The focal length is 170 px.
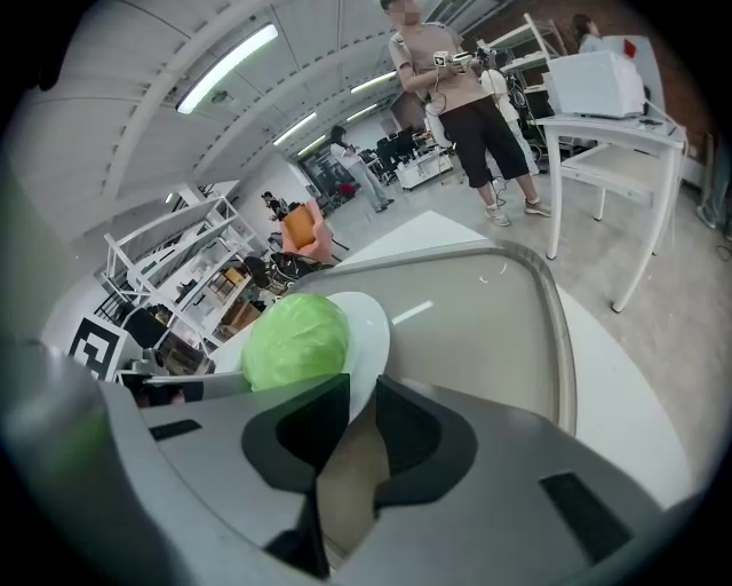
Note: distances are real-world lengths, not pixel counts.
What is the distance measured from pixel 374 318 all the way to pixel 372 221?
2875mm

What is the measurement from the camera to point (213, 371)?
0.292m

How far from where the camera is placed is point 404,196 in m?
2.862

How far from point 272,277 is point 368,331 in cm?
148.3

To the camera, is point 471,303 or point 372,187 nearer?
point 471,303

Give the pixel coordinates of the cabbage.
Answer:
[295,340]

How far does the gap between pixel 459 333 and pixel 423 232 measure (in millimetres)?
154

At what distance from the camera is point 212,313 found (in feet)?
4.814

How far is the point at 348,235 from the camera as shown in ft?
9.623

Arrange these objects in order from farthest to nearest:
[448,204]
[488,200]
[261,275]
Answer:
[448,204] → [261,275] → [488,200]

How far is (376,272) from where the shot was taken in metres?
0.208

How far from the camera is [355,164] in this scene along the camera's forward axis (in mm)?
2376

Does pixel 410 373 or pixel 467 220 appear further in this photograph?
pixel 467 220

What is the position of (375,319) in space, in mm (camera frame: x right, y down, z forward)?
(10, 27, 146)

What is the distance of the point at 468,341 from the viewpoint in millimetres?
100

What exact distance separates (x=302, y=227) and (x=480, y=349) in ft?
7.547

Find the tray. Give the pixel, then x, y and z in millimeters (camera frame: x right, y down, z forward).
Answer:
(492,333), at (82, 29, 94)

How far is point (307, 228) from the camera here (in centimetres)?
206.4

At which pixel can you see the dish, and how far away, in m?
[374,326], 0.143 m

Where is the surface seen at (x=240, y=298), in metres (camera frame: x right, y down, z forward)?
(-1.616, 0.122, 1.974)
